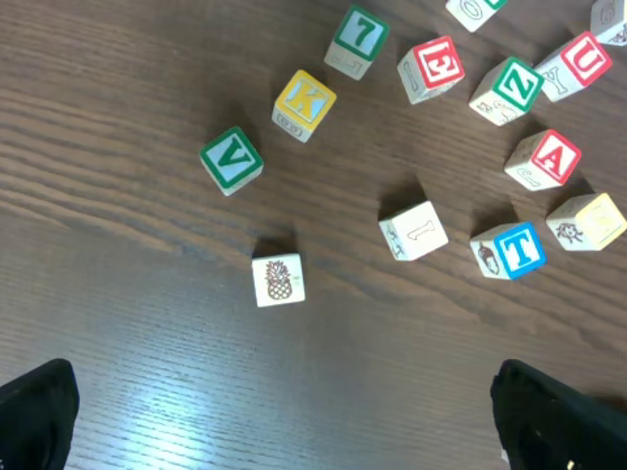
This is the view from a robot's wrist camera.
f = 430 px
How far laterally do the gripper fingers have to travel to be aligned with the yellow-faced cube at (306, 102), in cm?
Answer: right 1.6 cm
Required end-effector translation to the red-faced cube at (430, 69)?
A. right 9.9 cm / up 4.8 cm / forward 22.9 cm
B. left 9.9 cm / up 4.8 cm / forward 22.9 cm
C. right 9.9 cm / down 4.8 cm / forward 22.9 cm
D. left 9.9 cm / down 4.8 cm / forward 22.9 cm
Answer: A.
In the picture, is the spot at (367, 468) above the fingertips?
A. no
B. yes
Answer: A.
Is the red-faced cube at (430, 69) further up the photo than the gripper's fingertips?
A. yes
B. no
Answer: A.
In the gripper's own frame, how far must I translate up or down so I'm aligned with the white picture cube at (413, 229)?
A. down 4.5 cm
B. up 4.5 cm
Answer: A.
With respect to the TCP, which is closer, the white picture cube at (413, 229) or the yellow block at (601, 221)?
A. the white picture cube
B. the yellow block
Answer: A.
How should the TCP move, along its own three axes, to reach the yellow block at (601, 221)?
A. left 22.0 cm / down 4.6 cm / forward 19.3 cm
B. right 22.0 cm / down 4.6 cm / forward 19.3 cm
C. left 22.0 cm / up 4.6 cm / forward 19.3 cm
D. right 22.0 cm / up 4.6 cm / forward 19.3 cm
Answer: B.
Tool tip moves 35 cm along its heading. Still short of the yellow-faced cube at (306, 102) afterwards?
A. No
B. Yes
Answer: A.
